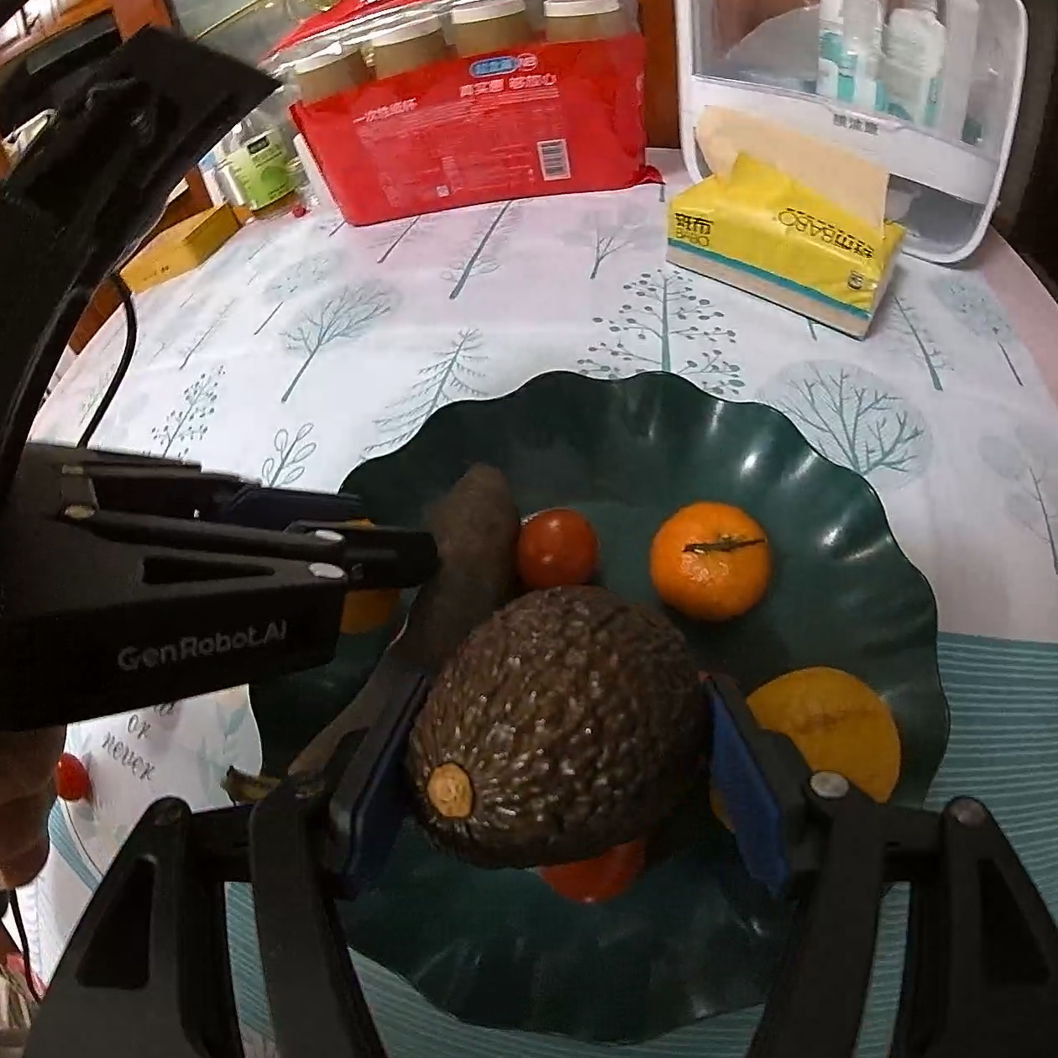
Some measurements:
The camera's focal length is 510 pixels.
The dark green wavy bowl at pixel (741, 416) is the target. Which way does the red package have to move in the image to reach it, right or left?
right
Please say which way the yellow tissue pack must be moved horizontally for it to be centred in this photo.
left
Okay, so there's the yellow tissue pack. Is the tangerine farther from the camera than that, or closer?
closer
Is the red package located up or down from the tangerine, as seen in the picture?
up
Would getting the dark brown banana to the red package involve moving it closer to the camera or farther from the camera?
farther
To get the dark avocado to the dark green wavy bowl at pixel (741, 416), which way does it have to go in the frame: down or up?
up
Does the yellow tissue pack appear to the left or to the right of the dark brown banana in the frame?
right
